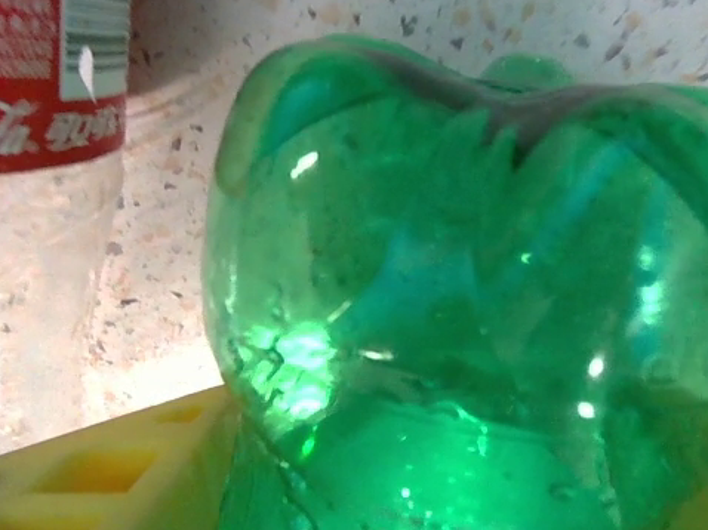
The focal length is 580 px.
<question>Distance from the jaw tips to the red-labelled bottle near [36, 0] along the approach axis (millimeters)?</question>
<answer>5 millimeters.</answer>
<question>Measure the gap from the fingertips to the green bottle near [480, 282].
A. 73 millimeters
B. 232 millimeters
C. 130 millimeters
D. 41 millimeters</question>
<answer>D</answer>
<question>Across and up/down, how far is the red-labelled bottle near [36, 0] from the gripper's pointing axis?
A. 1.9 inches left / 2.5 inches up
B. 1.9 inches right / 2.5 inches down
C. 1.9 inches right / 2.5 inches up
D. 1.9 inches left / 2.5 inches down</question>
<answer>A</answer>
